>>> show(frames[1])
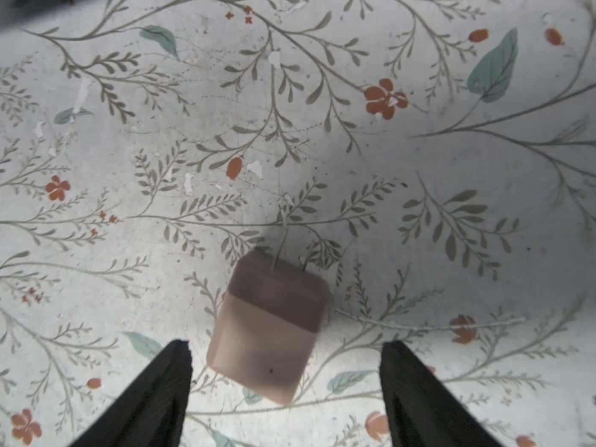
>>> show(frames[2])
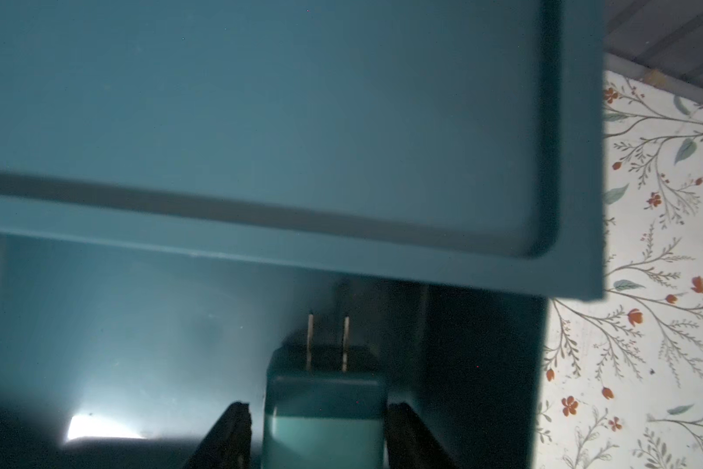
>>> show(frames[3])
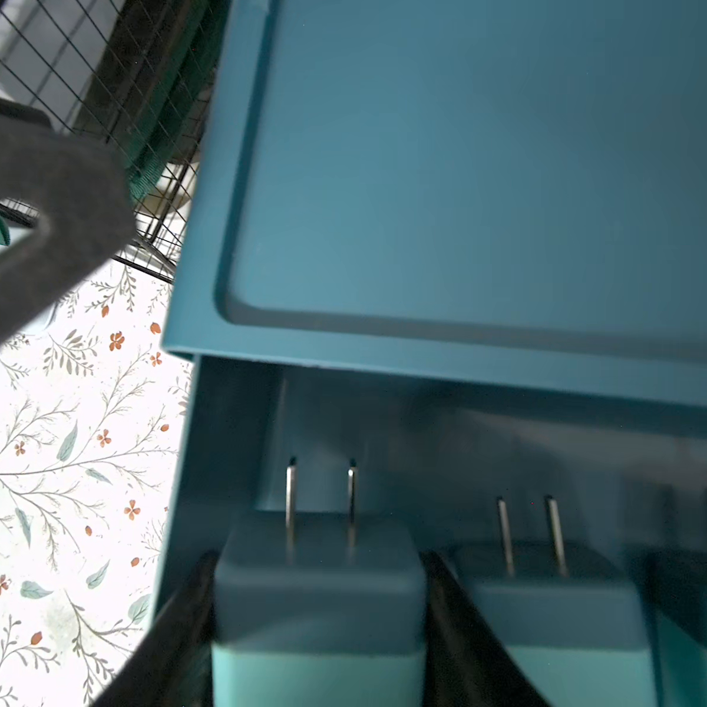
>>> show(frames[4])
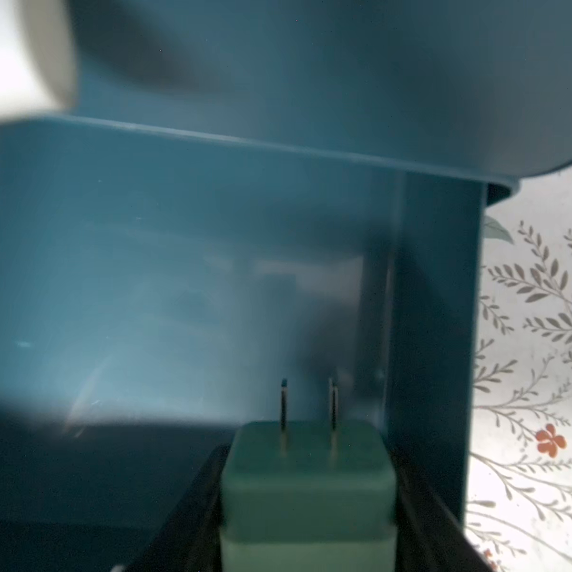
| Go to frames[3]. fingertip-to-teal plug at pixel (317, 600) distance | 1 inch |
